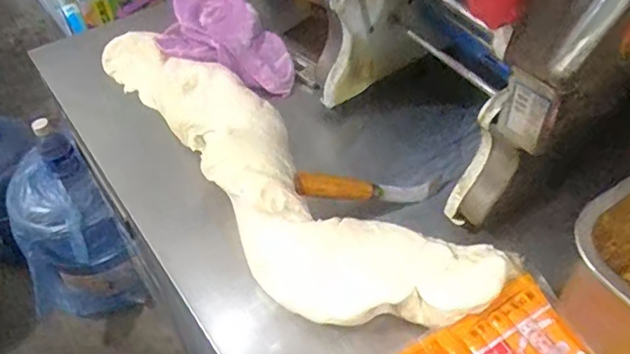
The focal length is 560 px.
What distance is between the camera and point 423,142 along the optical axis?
2.372 ft

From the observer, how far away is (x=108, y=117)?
3.019ft

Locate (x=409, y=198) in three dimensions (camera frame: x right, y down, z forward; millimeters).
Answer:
(109, 25, 645)

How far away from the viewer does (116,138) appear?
0.941 metres

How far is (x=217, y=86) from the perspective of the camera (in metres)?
0.697

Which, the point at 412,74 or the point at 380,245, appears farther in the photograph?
the point at 412,74

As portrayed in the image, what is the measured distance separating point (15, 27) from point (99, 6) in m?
1.116

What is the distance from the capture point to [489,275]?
1.741 ft

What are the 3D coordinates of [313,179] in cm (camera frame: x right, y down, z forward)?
(-0.2, 0.3, 58.3)

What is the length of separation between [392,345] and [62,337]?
113.2cm

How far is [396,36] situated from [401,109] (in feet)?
0.327

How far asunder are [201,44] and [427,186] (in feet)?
1.142

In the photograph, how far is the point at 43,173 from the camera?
114.7cm

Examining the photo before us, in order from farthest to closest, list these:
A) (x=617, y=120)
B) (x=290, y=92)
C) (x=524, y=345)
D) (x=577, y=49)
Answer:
(x=290, y=92) → (x=617, y=120) → (x=524, y=345) → (x=577, y=49)

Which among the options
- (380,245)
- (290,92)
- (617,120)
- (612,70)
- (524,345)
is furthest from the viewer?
(290,92)

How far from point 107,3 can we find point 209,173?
0.709m

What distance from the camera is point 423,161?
27.61 inches

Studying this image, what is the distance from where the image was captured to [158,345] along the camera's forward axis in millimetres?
1407

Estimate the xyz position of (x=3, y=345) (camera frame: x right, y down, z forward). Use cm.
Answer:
(-75.4, 41.0, 135.3)

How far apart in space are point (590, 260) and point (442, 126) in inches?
12.80

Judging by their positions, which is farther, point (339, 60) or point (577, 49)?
point (339, 60)

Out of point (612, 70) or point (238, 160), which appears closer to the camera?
point (612, 70)

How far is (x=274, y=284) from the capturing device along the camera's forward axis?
0.550m
